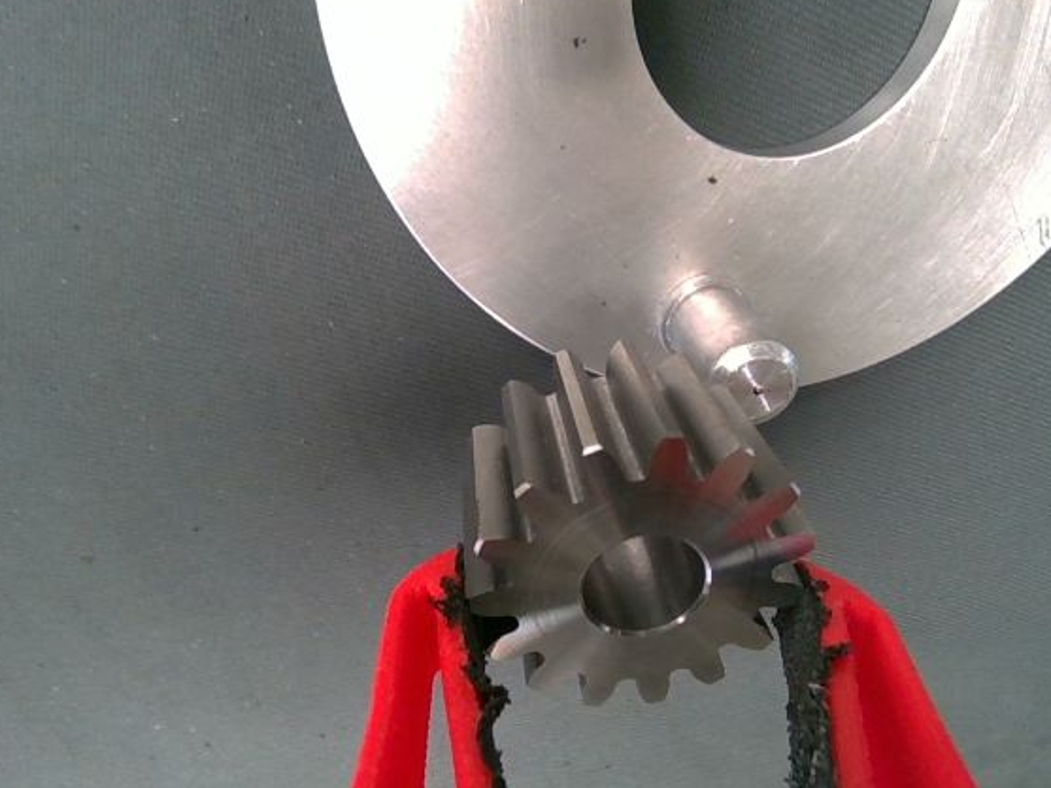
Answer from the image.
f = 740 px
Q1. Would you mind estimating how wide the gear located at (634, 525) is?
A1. Just about 39 millimeters.

